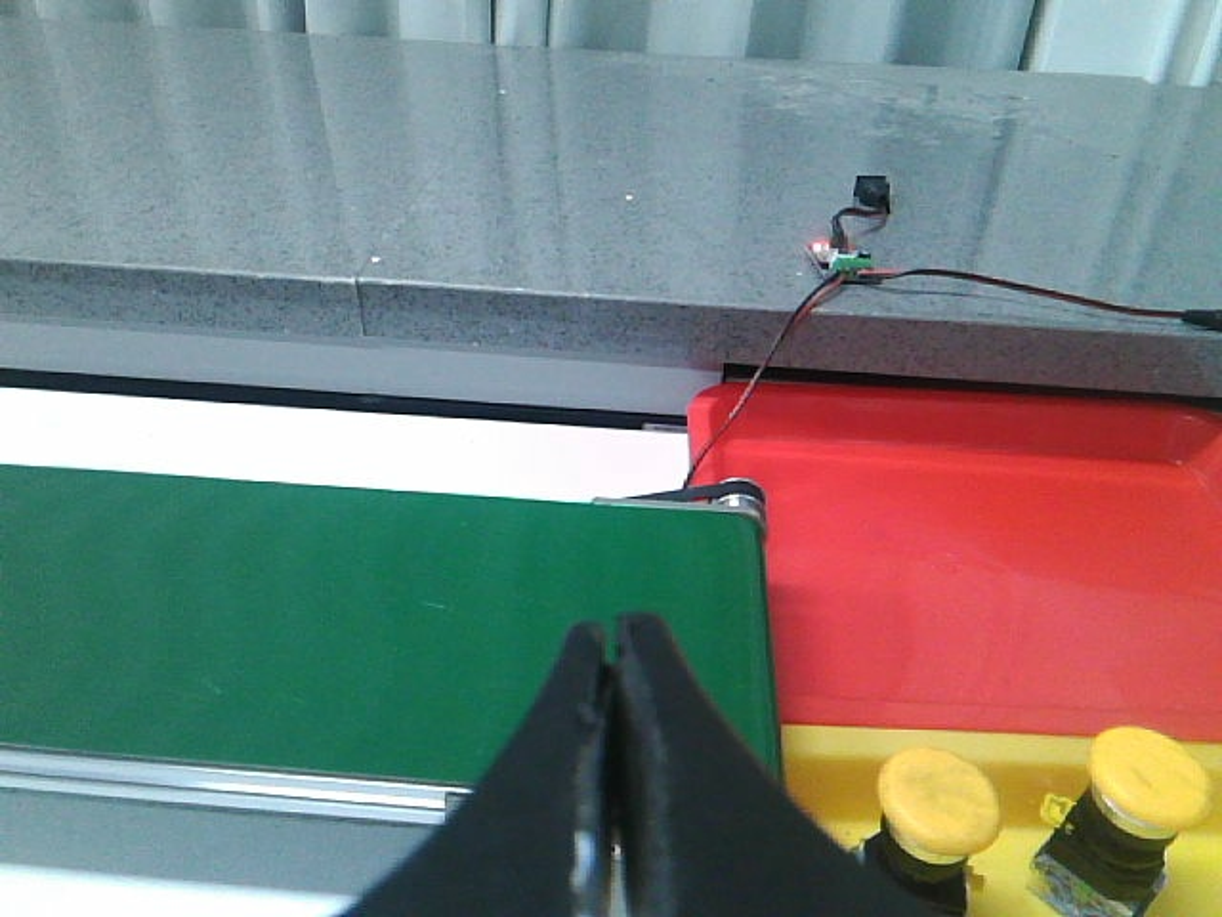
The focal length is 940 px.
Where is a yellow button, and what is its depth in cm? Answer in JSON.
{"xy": [940, 803], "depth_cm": 29.7}
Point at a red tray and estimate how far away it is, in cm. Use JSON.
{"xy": [995, 562], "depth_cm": 50.4}
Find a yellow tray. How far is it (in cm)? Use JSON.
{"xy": [833, 763], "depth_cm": 36.8}
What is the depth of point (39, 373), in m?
0.63
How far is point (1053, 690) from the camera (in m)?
0.43
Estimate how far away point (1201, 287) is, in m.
0.58
